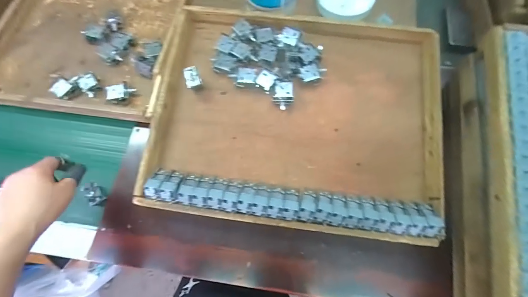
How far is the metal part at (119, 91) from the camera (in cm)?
53.5
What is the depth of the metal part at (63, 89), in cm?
54.2
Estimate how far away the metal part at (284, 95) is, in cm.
50.2
